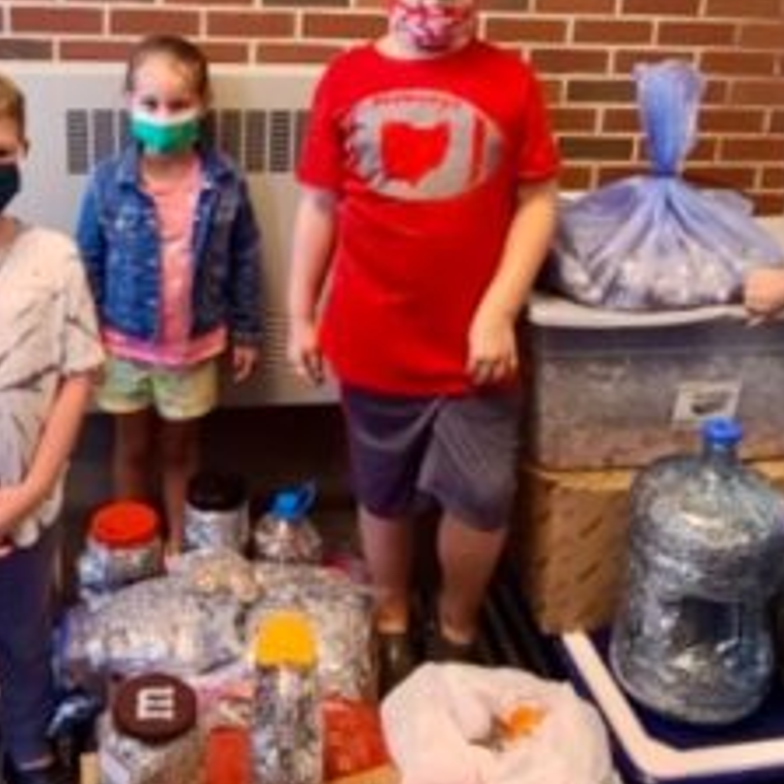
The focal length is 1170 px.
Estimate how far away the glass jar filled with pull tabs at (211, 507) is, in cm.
227.1
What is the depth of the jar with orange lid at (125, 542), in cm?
211.3
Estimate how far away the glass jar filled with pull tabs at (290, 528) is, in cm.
228.9
